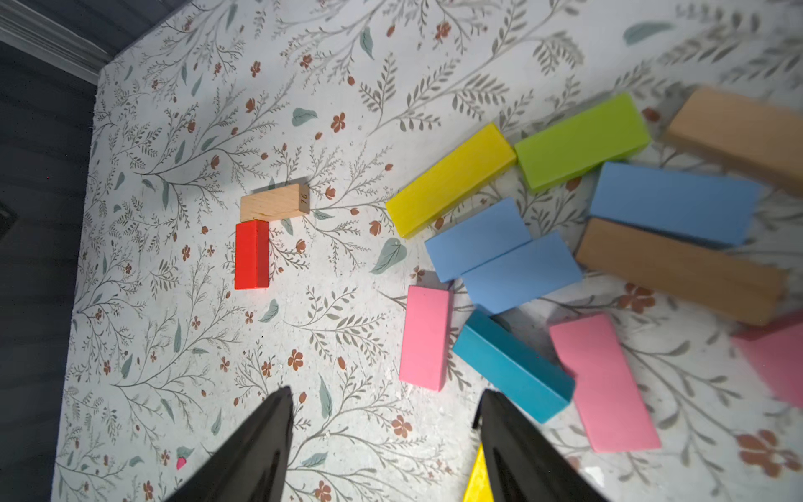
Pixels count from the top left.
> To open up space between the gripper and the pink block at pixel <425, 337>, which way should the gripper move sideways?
Left.
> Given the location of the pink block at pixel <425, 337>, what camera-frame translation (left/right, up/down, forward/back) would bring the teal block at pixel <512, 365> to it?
0.042 meters to the left, 0.003 meters up, 0.036 meters forward.
